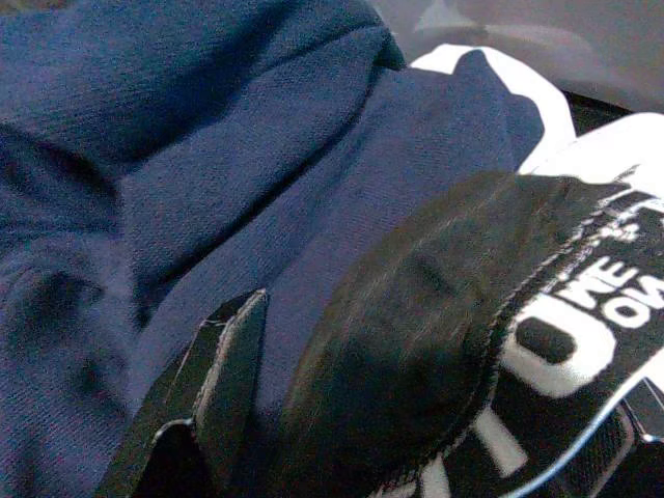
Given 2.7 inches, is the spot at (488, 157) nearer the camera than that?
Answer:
no
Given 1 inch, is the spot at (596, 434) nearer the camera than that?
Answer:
no
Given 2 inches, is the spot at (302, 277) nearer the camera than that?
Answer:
no
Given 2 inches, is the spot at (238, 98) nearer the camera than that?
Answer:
no
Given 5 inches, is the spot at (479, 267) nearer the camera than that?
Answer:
yes
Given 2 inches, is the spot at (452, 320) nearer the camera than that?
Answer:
no
